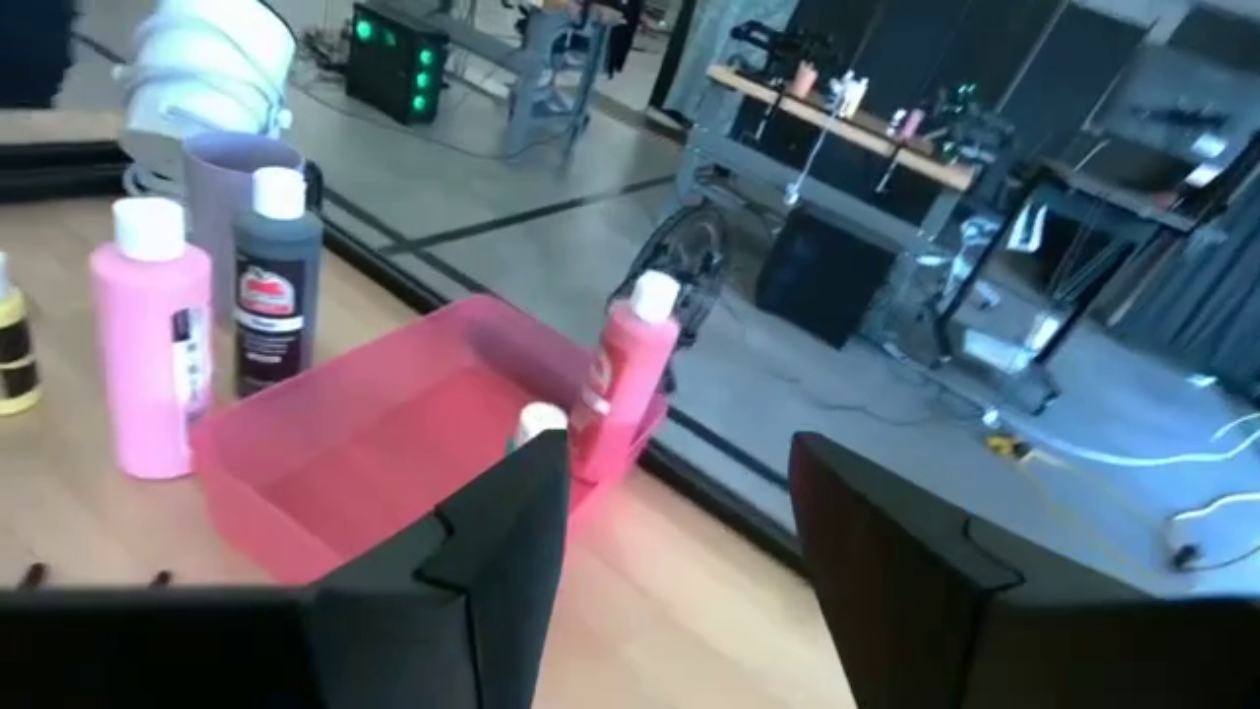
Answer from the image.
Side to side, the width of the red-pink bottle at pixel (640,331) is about 4.6 centimeters.
